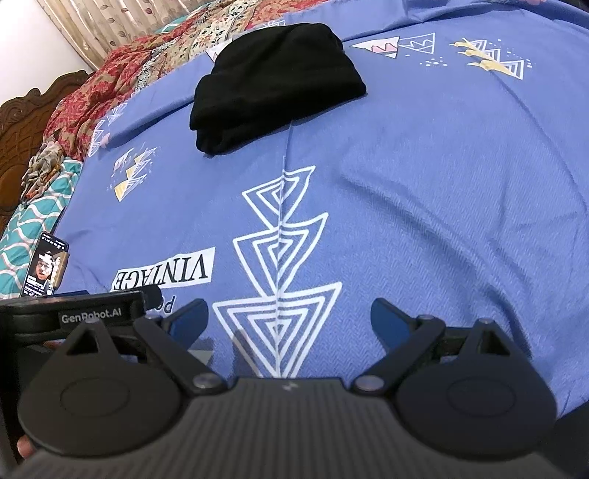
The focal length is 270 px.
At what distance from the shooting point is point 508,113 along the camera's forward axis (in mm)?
171

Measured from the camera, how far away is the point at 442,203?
0.17 m

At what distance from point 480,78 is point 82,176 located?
38.23 inches

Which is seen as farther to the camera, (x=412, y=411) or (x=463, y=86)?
(x=463, y=86)

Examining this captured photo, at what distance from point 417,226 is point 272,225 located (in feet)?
0.38

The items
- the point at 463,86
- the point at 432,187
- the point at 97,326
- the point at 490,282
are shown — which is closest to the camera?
the point at 97,326

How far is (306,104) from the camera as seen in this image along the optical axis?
11.15 inches

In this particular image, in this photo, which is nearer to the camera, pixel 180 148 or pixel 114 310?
pixel 114 310

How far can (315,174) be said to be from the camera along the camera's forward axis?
23.4 cm

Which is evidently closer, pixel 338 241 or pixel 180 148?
pixel 338 241

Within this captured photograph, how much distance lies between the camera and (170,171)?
0.38 m

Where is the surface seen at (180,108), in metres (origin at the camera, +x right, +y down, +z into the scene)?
(-0.250, -0.294, 0.550)

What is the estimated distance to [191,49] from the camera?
563mm

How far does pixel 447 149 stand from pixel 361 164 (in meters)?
0.07

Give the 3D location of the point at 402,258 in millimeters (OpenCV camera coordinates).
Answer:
(70, 14, 157)

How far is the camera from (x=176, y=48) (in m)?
0.61

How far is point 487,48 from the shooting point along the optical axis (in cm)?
23.3

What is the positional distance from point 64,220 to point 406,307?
31.04 inches

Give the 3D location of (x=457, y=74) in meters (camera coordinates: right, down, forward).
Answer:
(0.193, -0.184, 0.228)

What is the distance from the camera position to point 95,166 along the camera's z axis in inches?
26.45

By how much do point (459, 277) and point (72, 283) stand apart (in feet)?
1.61

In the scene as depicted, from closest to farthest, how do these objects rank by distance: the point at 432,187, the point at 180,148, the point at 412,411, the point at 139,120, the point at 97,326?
the point at 412,411 → the point at 97,326 → the point at 432,187 → the point at 180,148 → the point at 139,120

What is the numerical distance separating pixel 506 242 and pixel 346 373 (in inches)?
4.93
